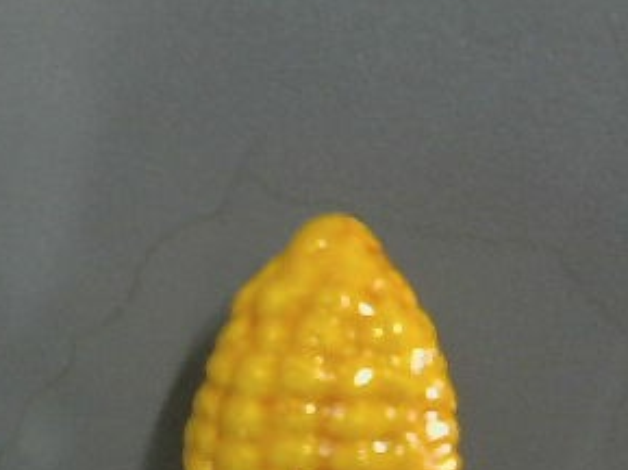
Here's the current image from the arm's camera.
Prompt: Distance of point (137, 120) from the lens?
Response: around 160 millimetres

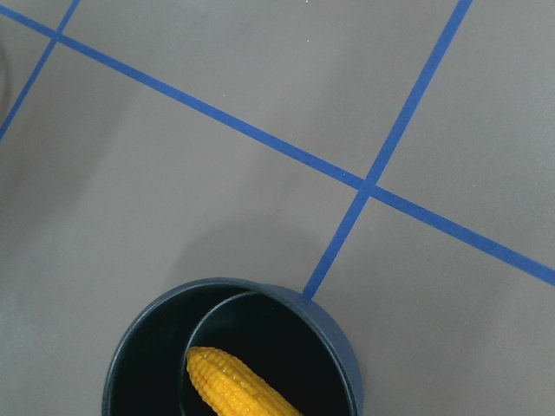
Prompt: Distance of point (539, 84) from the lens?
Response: around 305 millimetres

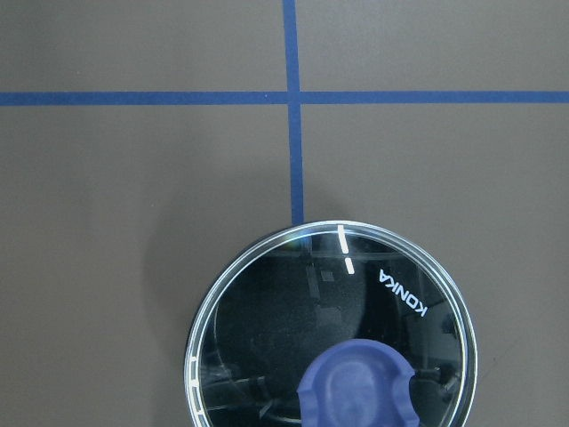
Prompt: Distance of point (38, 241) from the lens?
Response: around 309 millimetres

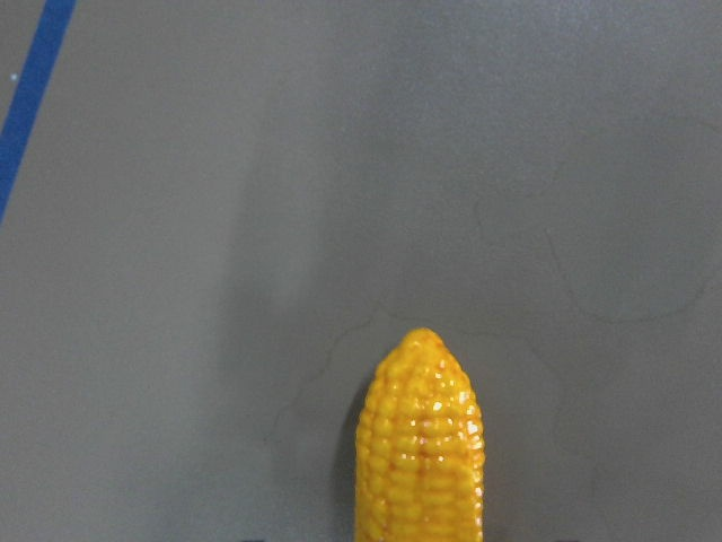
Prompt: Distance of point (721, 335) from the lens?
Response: around 175 millimetres

